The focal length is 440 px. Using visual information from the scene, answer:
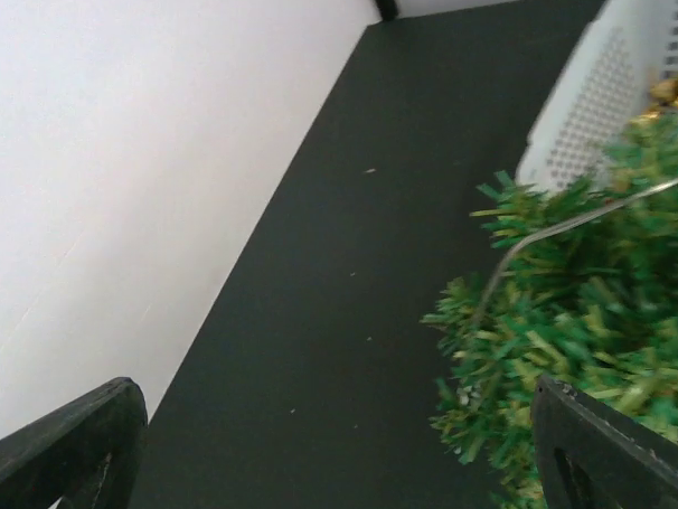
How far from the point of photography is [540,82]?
52.1 centimetres

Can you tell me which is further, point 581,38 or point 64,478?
point 581,38

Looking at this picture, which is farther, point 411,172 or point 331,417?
point 411,172

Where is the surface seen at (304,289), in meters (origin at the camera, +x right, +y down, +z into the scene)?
(-0.040, 0.041, 0.521)

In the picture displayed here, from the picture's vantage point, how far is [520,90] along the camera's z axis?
52.9cm

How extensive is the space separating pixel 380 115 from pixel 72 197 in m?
0.398

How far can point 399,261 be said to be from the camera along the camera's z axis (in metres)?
0.481

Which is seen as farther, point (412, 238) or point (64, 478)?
point (412, 238)

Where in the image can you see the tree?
(583,317)

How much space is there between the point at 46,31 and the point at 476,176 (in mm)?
440

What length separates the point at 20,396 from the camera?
0.410 meters

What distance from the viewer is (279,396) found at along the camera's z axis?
46.4 cm

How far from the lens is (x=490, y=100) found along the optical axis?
21.34 inches

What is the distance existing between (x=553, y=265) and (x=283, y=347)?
1.200 feet

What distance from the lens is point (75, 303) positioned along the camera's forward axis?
43.7cm

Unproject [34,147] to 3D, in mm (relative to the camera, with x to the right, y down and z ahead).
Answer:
(-272, -96, 386)

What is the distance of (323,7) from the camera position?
2.173 feet

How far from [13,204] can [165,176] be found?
15.1 cm
